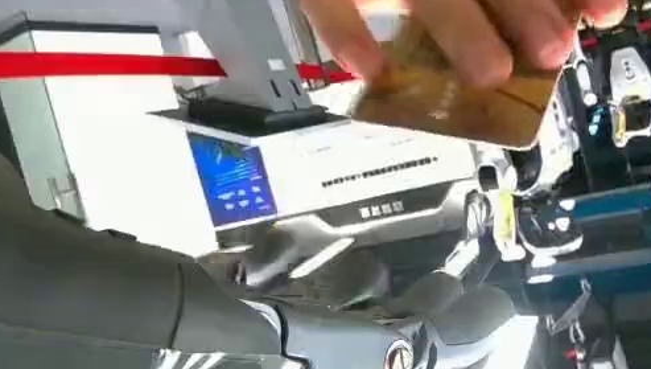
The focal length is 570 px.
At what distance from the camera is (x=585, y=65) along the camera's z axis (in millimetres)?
4110

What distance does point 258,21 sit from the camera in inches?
54.72

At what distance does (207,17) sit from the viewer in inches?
53.79

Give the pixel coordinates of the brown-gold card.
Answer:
[448,90]

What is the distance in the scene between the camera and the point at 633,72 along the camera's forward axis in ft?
11.81

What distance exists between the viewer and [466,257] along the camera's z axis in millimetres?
4965

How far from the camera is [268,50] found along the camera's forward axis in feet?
4.59

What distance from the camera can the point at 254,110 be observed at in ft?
4.50

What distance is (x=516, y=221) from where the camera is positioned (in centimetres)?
207.0
